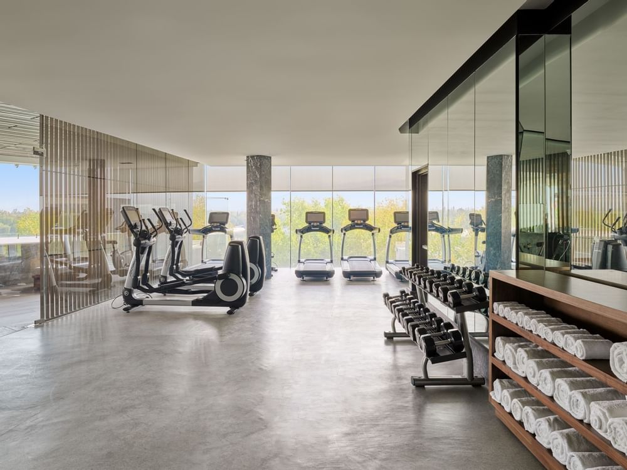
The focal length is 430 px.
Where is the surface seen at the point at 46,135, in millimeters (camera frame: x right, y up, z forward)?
(-3396, 1265, 5520)

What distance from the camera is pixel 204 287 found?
6.99 metres

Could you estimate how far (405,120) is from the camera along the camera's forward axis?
5.64 meters

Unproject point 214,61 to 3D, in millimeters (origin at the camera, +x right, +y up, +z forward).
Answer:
(-786, 1384, 3449)

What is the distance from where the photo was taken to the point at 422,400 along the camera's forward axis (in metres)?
3.14

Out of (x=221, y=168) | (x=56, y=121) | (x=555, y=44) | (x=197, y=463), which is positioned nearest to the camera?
(x=197, y=463)

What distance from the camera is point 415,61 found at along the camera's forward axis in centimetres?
353

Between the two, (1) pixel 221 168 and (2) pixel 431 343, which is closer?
(2) pixel 431 343

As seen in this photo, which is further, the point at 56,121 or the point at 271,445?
the point at 56,121

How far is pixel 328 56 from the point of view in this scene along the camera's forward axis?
338 cm

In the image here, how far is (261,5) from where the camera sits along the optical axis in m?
2.55

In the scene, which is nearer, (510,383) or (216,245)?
(510,383)

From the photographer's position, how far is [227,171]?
1199 centimetres

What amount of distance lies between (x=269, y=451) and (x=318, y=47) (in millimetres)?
2729

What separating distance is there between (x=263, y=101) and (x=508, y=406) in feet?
12.0

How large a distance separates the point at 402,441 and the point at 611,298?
1.37m

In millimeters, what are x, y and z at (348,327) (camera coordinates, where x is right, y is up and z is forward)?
(429, -1121, 5254)

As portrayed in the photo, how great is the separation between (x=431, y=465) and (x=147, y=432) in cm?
169

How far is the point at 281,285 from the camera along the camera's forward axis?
28.6ft

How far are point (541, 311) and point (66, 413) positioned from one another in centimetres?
314

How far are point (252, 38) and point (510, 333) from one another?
8.59 feet

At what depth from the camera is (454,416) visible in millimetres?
2871

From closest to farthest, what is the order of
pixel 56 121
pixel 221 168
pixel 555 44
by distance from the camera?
pixel 555 44, pixel 56 121, pixel 221 168
